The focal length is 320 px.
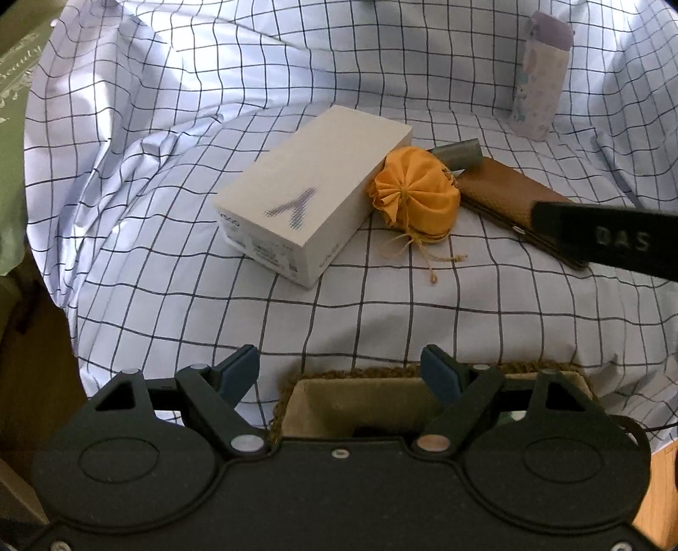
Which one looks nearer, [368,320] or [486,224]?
[368,320]

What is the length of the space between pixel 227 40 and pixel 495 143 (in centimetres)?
38.3

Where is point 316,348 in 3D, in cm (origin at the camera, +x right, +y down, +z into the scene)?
(-1.7, 4.7, 20.3)

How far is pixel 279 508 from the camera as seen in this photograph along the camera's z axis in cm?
4.3

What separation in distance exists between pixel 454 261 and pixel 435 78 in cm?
31.1

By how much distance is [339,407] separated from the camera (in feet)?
0.672

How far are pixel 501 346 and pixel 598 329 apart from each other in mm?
100

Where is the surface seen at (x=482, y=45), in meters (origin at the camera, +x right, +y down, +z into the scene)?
(0.197, -0.324, 0.323)

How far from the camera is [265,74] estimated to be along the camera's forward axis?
1.223 ft

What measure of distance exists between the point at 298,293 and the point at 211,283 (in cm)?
7.5

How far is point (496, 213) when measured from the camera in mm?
254

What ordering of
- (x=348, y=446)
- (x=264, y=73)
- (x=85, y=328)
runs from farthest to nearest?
(x=264, y=73), (x=85, y=328), (x=348, y=446)

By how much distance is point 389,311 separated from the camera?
207mm

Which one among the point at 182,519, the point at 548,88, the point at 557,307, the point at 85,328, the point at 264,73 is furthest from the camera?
the point at 264,73

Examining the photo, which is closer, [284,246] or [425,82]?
[284,246]

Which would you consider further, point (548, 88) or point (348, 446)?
point (548, 88)

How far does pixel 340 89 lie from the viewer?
0.395m

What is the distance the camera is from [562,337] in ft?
0.626

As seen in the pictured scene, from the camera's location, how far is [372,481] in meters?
0.050

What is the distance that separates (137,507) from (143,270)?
26.4 cm

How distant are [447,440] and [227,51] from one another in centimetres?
47.8

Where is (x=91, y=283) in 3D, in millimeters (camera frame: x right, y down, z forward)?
(-264, 8, 256)

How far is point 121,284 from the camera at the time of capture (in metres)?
0.242
